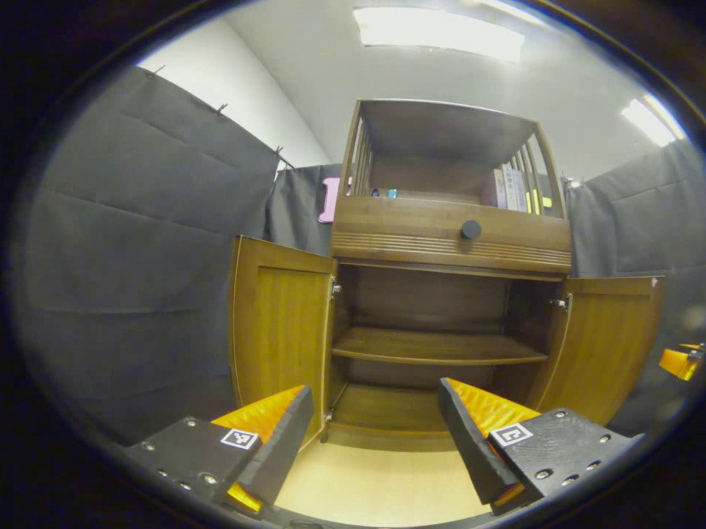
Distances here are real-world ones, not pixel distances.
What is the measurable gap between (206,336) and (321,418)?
77.2 cm

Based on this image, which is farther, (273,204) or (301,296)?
(273,204)

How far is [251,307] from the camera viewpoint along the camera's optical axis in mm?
298

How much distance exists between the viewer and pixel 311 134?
2.115 m

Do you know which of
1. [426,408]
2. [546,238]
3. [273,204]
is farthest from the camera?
[273,204]

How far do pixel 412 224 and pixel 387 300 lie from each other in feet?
1.452

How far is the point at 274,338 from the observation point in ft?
1.175

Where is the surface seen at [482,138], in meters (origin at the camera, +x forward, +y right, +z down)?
(0.654, 0.466, -0.535)

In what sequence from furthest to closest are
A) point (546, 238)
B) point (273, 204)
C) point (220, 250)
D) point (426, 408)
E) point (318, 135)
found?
1. point (318, 135)
2. point (273, 204)
3. point (220, 250)
4. point (426, 408)
5. point (546, 238)

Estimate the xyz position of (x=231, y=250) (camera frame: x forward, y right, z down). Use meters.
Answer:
(1.156, -0.661, -0.091)

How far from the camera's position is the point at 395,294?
0.843 metres

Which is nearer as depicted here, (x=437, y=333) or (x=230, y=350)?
(x=230, y=350)

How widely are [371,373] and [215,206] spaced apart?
1159mm

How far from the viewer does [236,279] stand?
269 mm

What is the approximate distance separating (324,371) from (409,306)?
422 mm

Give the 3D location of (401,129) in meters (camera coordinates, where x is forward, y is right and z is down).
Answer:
(0.729, 0.171, -0.571)

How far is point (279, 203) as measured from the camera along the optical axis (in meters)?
1.424

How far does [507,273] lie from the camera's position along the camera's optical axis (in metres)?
0.432

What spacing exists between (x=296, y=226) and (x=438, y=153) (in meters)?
0.929

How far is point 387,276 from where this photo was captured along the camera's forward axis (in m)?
0.852

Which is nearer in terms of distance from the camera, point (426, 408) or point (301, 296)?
point (301, 296)

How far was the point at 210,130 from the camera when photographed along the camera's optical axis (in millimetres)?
871

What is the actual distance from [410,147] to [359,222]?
0.586 metres
